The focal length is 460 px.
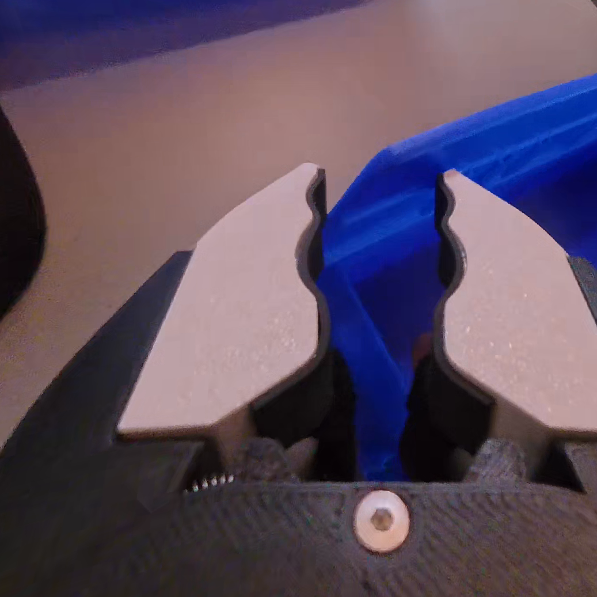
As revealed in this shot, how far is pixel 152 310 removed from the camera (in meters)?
0.088

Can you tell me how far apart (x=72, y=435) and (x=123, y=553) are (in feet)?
0.069

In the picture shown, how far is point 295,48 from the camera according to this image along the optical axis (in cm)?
23.1

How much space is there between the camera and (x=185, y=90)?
210mm

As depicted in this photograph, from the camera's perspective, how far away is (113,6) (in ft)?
0.693

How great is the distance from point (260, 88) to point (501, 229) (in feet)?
0.549

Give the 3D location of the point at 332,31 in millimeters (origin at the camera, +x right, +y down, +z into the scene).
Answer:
(19, -155, 241)

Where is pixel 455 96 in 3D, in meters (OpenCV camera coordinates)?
(0.096, -0.125, 0.252)

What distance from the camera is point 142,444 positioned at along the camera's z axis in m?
0.071

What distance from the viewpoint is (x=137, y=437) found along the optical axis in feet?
0.236

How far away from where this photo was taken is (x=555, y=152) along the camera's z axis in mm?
194

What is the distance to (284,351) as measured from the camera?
0.078m

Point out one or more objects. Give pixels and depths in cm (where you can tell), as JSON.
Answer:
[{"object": "small blue bin", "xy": [534, 128]}, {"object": "table", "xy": [217, 98], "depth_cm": 21.3}]
